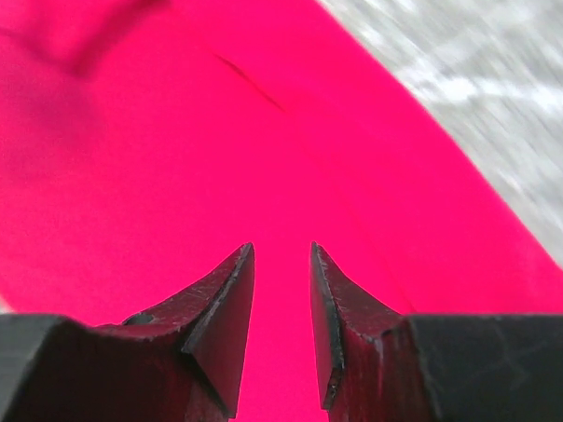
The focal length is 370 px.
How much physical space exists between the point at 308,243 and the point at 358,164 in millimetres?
71

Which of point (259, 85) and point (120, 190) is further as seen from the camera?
point (120, 190)

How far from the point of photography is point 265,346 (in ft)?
0.958

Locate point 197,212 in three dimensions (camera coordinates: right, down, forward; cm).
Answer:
(-6.8, 0.1, 29.9)

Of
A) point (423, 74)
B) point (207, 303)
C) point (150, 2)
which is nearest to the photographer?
point (207, 303)

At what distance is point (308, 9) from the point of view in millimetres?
275

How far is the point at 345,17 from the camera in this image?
0.907 feet

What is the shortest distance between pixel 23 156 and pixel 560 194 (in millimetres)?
434

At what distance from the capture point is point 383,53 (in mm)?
272

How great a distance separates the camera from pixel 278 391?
29.1 centimetres

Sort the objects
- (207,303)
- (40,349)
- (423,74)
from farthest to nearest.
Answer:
(423,74) > (207,303) > (40,349)

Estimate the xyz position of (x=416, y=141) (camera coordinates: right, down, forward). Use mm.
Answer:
(99, -51, 265)

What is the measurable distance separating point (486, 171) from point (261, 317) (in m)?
0.202

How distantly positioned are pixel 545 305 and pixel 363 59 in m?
0.220

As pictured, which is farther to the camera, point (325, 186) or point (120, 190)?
point (120, 190)

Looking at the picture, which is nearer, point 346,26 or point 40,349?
point 40,349

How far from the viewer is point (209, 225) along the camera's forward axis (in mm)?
297

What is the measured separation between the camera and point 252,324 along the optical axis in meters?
0.293

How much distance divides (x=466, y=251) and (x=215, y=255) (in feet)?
0.624

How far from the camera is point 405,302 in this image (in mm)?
271

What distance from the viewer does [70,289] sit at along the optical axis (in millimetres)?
322

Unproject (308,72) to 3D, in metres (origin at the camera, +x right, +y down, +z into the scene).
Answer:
(0.020, -0.106, 0.277)

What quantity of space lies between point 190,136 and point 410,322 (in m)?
0.286
